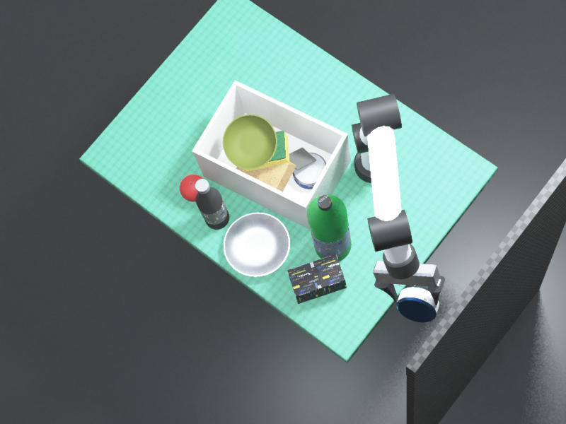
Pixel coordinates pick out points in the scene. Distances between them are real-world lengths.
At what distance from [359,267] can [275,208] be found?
0.242 m

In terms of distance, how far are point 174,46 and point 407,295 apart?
65.46 inches

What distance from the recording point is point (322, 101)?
3.005 metres

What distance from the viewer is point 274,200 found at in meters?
2.826

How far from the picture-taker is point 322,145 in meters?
2.924

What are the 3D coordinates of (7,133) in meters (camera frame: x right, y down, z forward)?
(-0.869, -0.247, 3.842)

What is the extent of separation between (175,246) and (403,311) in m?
1.269

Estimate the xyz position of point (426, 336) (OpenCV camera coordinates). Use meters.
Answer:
(0.412, 0.357, 3.505)

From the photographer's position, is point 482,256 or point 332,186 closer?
point 332,186

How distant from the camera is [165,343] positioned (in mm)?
3573

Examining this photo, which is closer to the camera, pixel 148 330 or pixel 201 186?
pixel 201 186

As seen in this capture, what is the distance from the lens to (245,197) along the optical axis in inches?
115.74

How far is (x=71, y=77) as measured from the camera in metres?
3.884

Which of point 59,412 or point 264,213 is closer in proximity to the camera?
point 264,213

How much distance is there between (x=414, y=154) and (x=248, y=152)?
406 mm

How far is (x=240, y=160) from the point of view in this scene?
112.25 inches

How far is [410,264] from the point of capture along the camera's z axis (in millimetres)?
2400
